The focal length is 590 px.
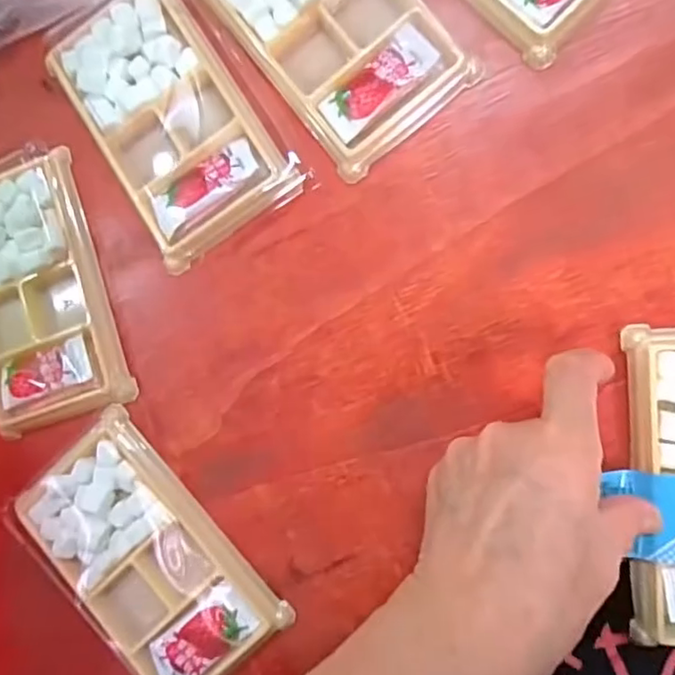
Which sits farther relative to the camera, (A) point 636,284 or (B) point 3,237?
(B) point 3,237

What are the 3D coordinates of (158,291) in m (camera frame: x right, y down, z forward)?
(-0.090, -0.023, 0.296)

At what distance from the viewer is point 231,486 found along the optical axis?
29.5cm

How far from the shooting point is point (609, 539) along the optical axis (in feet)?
0.740

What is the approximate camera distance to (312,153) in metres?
0.282

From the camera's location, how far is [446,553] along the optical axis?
214 mm

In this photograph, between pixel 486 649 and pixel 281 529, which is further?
pixel 281 529

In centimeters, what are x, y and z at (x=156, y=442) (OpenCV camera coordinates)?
(-9.2, 5.3, 29.9)

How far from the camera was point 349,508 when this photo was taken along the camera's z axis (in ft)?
0.935

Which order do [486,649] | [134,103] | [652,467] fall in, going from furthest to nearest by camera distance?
[134,103] → [652,467] → [486,649]

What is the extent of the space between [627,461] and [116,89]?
11.58 inches

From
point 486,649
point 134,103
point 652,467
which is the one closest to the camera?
point 486,649

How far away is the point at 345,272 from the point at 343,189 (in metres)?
0.040

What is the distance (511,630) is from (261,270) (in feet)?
0.597

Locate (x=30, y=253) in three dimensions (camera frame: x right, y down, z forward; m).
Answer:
(-0.155, -0.042, 0.293)

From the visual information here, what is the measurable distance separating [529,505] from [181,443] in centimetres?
17.1

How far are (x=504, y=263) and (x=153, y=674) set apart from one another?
10.12 inches

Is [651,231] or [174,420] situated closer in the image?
[651,231]

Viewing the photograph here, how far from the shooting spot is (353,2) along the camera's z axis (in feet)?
0.894

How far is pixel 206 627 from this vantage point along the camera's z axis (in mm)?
287

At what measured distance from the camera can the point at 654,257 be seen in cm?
26.4

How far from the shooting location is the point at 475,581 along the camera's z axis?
20.2 centimetres

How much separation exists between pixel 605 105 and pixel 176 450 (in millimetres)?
259
